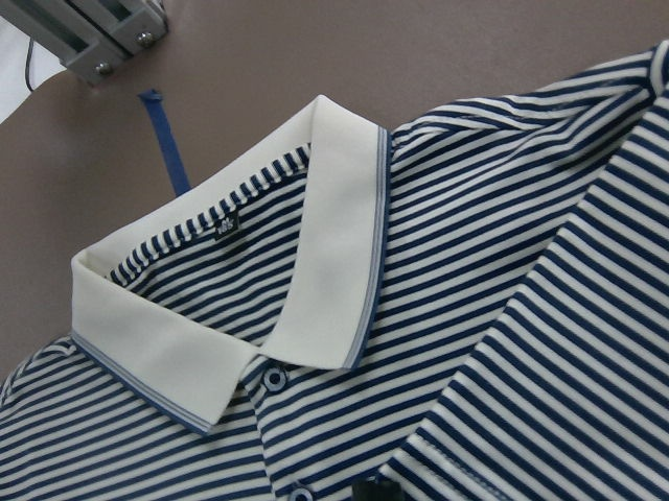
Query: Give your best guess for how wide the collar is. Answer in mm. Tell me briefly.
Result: Roughly 161 mm.
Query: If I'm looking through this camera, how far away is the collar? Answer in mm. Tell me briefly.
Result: About 233 mm from the camera.
